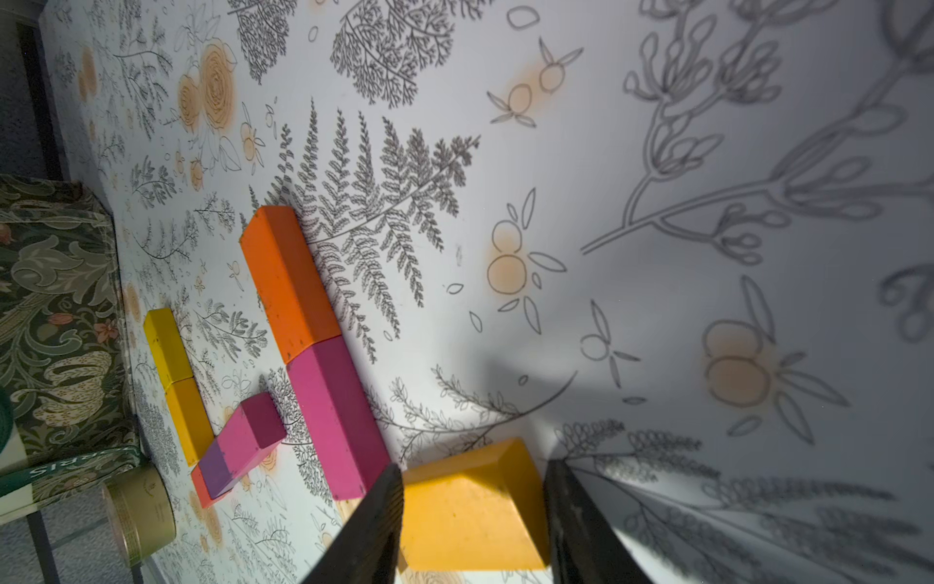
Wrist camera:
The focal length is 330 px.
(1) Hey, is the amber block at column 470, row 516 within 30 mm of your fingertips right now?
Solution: yes
